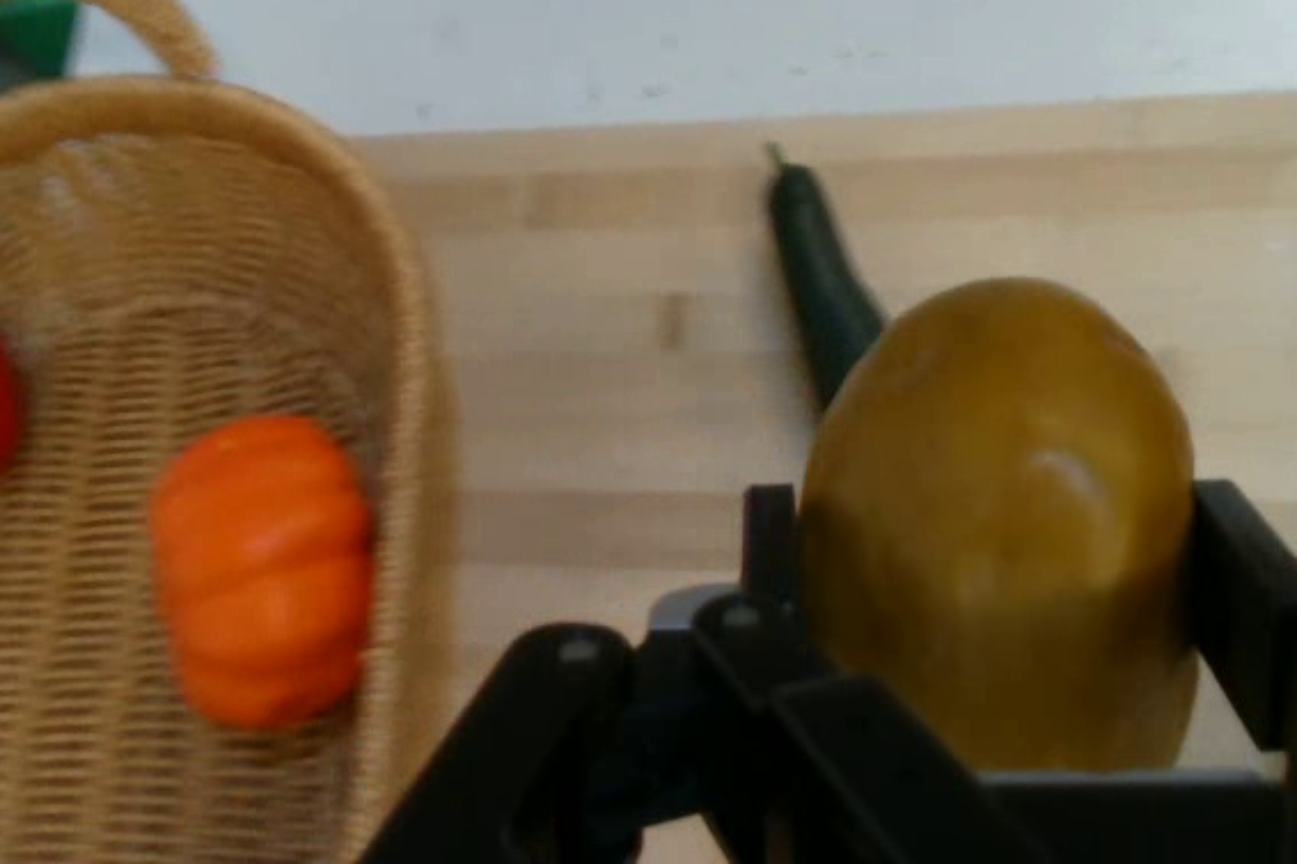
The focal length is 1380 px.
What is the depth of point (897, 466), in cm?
17.3
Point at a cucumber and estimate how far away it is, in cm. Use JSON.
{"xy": [837, 319], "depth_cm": 40.6}
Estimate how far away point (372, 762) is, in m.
0.32
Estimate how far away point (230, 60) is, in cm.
57.1
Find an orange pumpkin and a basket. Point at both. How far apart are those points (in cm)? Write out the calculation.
Orange pumpkin: at (257, 514), depth ≈ 35.1 cm
Basket: at (211, 269), depth ≈ 47.9 cm
Offset across the image ≈ 8.9 cm
Depth offset = 47.9 − 35.1 = 12.8 cm
Distance = √(offset across the image² + depth offset²) = √(8.9² + 12.8²) = 15.6 cm
